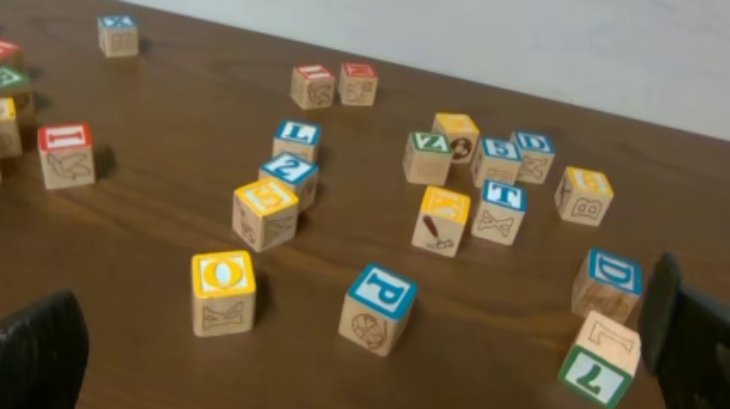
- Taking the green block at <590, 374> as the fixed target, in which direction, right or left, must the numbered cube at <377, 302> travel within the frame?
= right
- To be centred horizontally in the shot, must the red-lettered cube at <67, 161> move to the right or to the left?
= right
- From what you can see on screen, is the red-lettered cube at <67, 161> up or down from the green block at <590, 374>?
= up
